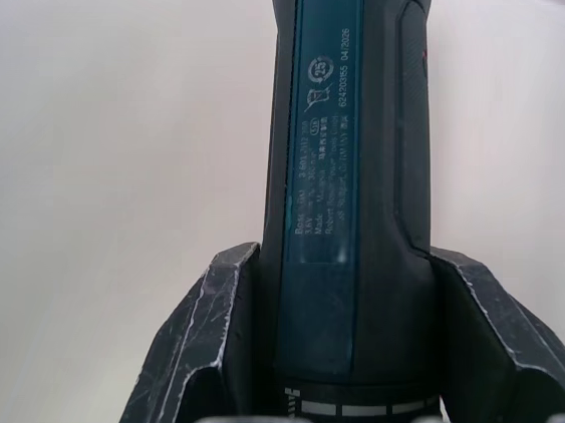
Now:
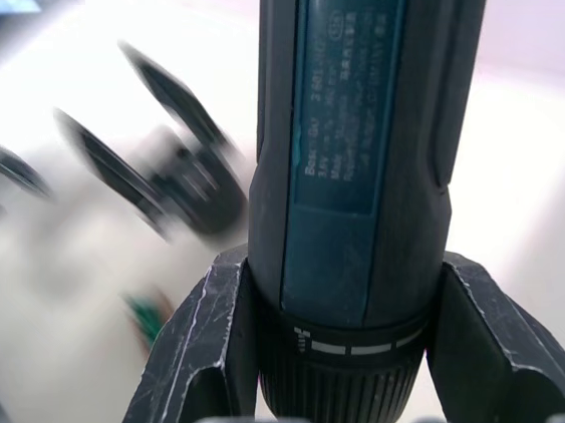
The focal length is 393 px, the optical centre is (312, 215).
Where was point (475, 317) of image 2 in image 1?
on the gripper
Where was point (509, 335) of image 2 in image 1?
on the gripper
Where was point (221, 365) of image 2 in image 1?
on the gripper
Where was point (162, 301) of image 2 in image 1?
out of view
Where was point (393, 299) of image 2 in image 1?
on the gripper
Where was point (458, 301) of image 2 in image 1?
on the gripper
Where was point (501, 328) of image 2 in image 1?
on the gripper
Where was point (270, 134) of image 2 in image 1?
on the gripper
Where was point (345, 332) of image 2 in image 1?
on the gripper
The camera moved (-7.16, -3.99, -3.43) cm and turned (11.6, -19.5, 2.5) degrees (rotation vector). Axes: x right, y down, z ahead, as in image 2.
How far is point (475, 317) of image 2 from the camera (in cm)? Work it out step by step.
In image 1: it moves with the camera, so can't triangulate
Depth by eye ~ 6.4 cm
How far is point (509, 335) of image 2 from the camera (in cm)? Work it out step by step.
In image 1: it moves with the camera, so can't triangulate
Depth by eye ~ 6.1 cm
